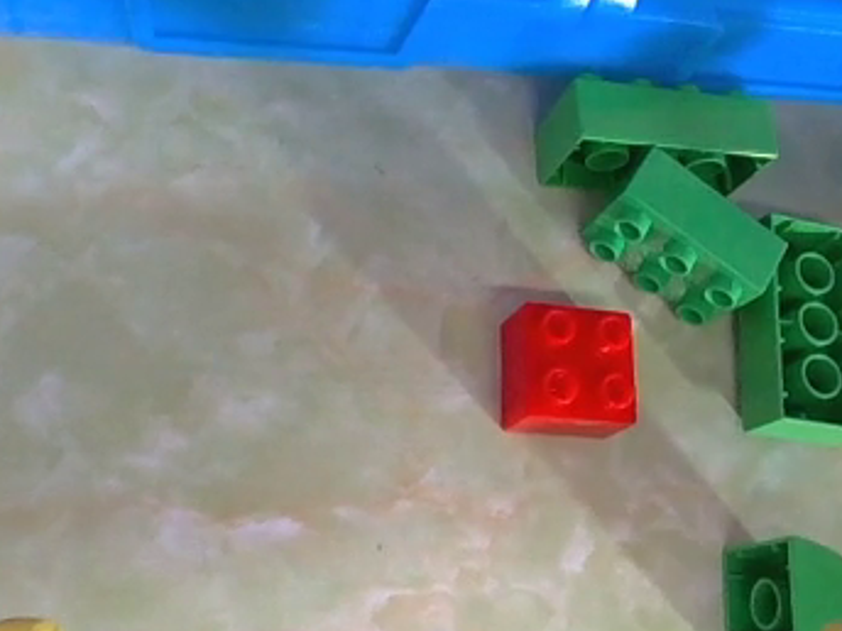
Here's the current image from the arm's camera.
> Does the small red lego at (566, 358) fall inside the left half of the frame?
no
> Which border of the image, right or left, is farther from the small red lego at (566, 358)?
left
